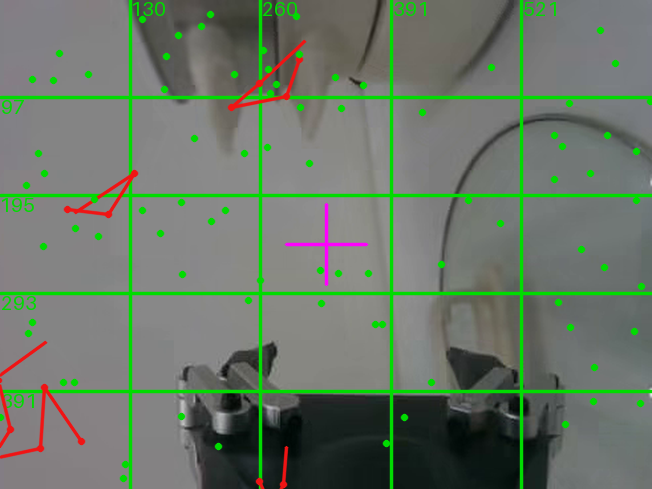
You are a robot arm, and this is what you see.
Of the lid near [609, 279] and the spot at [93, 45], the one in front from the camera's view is the lid near [609, 279].
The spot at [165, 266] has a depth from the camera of 585 millimetres.
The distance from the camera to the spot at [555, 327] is 258 millimetres.
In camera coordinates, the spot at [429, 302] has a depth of 450 millimetres.
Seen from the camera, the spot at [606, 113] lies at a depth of 203 millimetres.
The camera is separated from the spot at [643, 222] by 189 millimetres.
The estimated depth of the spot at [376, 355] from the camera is 593 millimetres.
